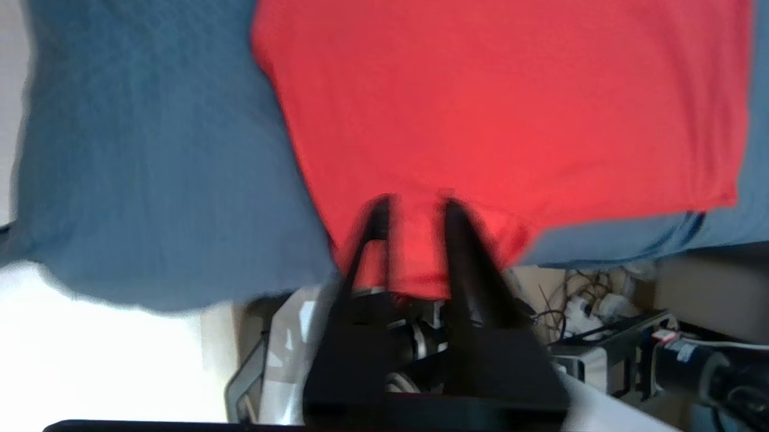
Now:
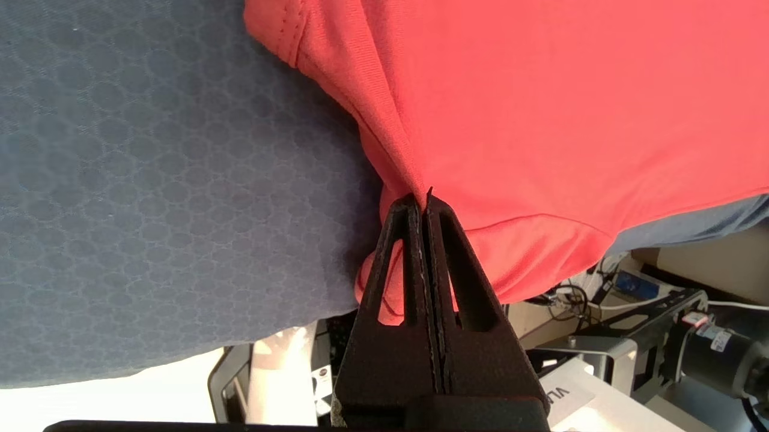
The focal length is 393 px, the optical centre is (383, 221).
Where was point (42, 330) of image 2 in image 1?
[165, 243]
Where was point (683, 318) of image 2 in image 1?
[653, 334]
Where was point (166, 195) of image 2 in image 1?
[241, 166]
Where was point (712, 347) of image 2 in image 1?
[678, 358]
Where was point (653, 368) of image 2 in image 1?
[630, 382]
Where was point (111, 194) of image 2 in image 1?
[214, 163]
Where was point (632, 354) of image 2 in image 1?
[602, 361]
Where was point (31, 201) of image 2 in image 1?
[175, 164]
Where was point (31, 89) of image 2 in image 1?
[188, 106]
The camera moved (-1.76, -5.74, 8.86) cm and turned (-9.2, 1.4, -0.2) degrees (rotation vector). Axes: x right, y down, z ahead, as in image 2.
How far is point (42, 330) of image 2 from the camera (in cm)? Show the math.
In image 1: (165, 243)
Lens distortion: small
Corrected for the turn = (165, 243) rotated by (9.2, -1.4, 0.2) degrees = (151, 179)
Parallax in y = 179 - 330 = -151 px
Pixels from centre = 179 - 221 = -42 px
Depth = (focal length × move down - pixels from centre × move ahead) / parallax = (393 × (-5.74) - (-42) × 8.86) / (-151) = (-2255.82 - (-372.12)) / (-151) = -1883.7 / (-151) = 12.5 cm
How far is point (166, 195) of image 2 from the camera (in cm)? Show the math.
In image 1: (241, 166)
Lens distortion: small
Corrected for the turn = (241, 166) rotated by (9.2, -1.4, 0.2) degrees = (225, 98)
Parallax in y = 98 - 195 = -97 px
Pixels from centre = 98 - 221 = -123 px
Depth = (focal length × move down - pixels from centre × move ahead) / parallax = (393 × (-5.74) - (-123) × 8.86) / (-97) = (-2255.82 - (-1089.78)) / (-97) = -1166.04 / (-97) = 12.0 cm
